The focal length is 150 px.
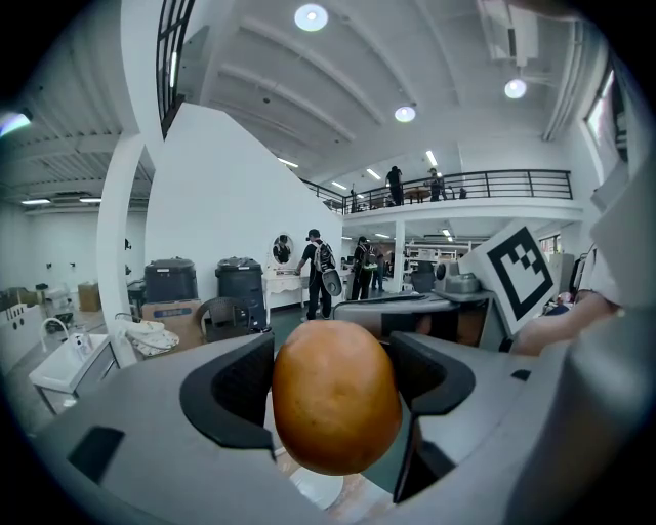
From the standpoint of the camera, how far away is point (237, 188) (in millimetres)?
2096

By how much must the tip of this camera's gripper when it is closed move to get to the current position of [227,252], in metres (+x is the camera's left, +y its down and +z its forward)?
(1.568, -0.179, 1.969)

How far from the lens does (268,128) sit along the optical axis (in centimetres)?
458.0

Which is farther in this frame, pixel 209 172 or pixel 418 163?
pixel 418 163

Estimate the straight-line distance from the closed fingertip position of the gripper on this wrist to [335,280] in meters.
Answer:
2.452

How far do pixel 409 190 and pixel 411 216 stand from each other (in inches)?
50.10

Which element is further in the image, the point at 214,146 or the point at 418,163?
the point at 418,163

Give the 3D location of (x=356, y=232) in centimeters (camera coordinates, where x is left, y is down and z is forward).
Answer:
(-116.3, -132.5, 698.5)

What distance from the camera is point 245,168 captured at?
214.1cm

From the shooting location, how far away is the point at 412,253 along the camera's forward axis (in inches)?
188.62

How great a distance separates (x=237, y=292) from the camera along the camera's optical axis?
1.624 meters

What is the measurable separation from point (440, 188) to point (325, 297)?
15.925 feet

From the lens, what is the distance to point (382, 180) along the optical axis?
739.8 centimetres

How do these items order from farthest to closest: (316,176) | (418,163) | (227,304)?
1. (316,176)
2. (418,163)
3. (227,304)

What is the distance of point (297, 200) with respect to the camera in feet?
9.686

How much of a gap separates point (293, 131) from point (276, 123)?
2.443ft

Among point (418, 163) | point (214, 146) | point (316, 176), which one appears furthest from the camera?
point (316, 176)

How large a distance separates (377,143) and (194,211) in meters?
6.237

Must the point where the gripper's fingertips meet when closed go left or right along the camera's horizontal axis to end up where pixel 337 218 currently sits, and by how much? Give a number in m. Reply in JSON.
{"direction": "right", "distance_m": 0.168}

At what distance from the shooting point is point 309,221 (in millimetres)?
3205

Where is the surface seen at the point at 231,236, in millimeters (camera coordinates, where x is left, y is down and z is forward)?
(1516, -377, 2111)

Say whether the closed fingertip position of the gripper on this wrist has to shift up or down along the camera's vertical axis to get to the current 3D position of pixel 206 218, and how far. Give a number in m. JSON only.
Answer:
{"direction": "up", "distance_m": 0.656}

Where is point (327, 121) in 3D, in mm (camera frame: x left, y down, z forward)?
(117, -4878, 4330)

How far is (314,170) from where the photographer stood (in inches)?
287.26

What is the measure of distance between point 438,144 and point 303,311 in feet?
21.179

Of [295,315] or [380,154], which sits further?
[380,154]

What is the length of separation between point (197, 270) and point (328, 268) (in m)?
1.990
